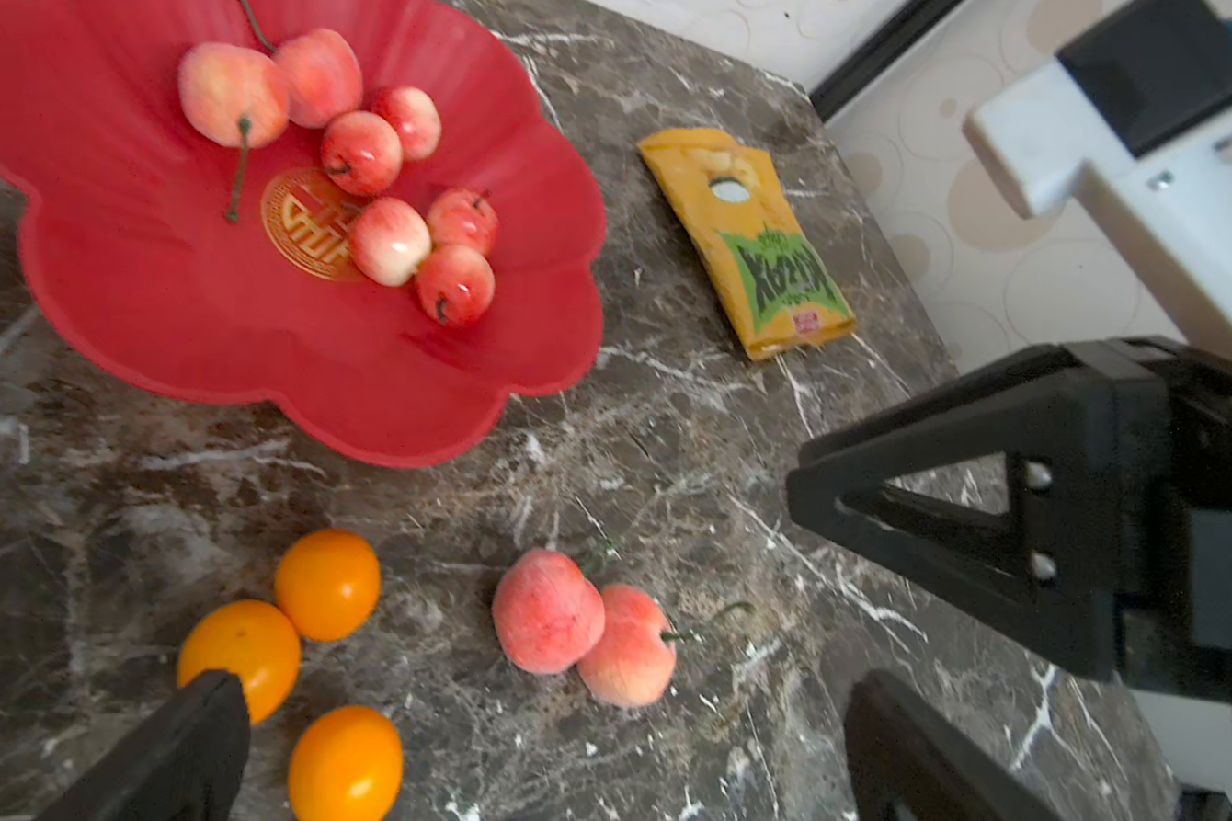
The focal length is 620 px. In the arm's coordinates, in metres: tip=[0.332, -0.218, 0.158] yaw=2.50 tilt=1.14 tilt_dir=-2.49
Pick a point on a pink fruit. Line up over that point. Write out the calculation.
Pink fruit: pixel (549, 602)
Going straight down, the gripper lands at: (330, 751)
Error right in the image ≈ 0.069 m
Error up in the image ≈ 0.045 m
Image right, in the arm's axes = (cos(yaw), sin(yaw)) = (cos(2.50), sin(2.50)) = (-0.801, 0.598)
Image up, in the arm's axes = (-sin(yaw), cos(yaw)) = (-0.598, -0.801)
Move = error right × image right + error up × image up = 0.069 × (-0.801, 0.598) + 0.045 × (-0.598, -0.801) = (-0.082, 0.005) m
Target = tip + move = (0.332, -0.218) + (-0.082, 0.005) = (0.250, -0.213) m
Distance to move = √((-0.082)² + 0.005²) = 0.082 m
Lined up before moving (within 0.02 m)? 0.082 ≥ 0.02, so no
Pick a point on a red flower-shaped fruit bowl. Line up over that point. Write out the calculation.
Red flower-shaped fruit bowl: pixel (224, 315)
Going straight down, the gripper lands at: (330, 751)
Error right in the image ≈ -0.063 m
Error up in the image ≈ 0.138 m
Image right, in the arm's axes = (cos(yaw), sin(yaw)) = (cos(2.50), sin(2.50)) = (-0.801, 0.598)
Image up, in the arm's axes = (-sin(yaw), cos(yaw)) = (-0.598, -0.801)
Move = error right × image right + error up × image up = -0.063 × (-0.801, 0.598) + 0.138 × (-0.598, -0.801) = (-0.032, -0.148) m
Target = tip + move = (0.332, -0.218) + (-0.032, -0.148) = (0.300, -0.366) m
Distance to move = √((-0.032)² + (-0.148)²) = 0.151 m
Lined up before moving (within 0.02 m)? 0.151 ≥ 0.02, so no
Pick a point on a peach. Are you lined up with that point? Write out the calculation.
Peach: pixel (629, 667)
Going straight down, the gripper lands at: (330, 751)
Error right in the image ≈ 0.107 m
Error up in the image ≈ 0.027 m
Image right, in the arm's axes = (cos(yaw), sin(yaw)) = (cos(2.50), sin(2.50)) = (-0.801, 0.598)
Image up, in the arm's axes = (-sin(yaw), cos(yaw)) = (-0.598, -0.801)
Move = error right × image right + error up × image up = 0.107 × (-0.801, 0.598) + 0.027 × (-0.598, -0.801) = (-0.102, 0.042) m
Target = tip + move = (0.332, -0.218) + (-0.102, 0.042) = (0.230, -0.176) m
Distance to move = √((-0.102)² + 0.042²) = 0.110 m
Lined up (within 0.02 m)? 0.110 ≥ 0.02, so no
